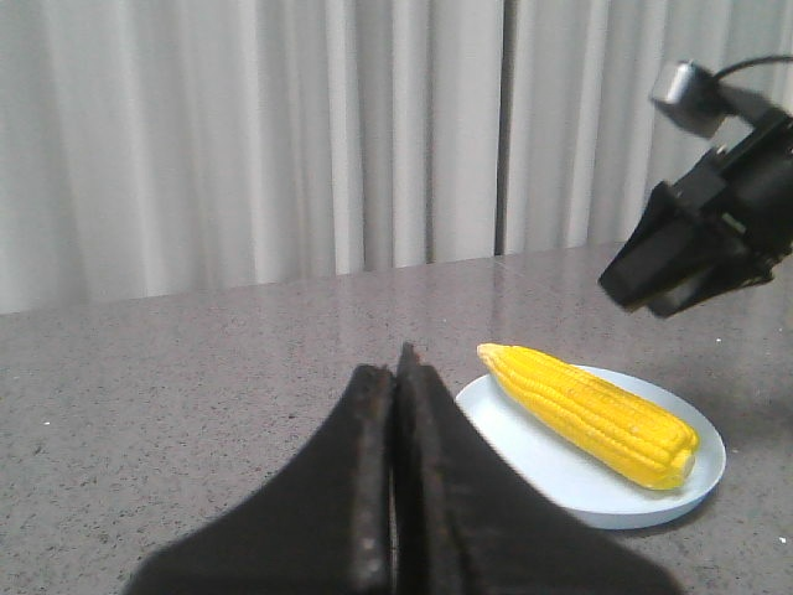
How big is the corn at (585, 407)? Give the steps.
Physical size ≈ 18.0 cm
Edge pixels: (481, 344), (690, 470)
Apparent size = √((690 - 481)² + (470 - 344)²) = 244 px
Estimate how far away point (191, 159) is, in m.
0.744
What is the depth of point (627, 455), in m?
0.381
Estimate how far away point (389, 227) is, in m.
0.858
